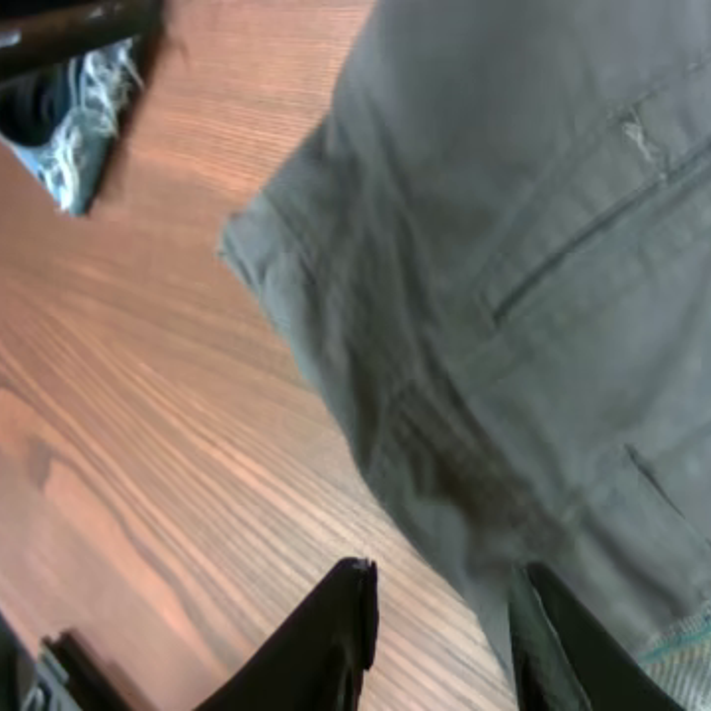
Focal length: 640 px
Q: Based on this wrist cam shot, is the grey fabric located at (652,253) left of where the TCP is now?
A: Nope
Q: how far ahead of the gripper tips is the grey fabric located at (652,253) along its axis
Use cm.
A: 14.4cm
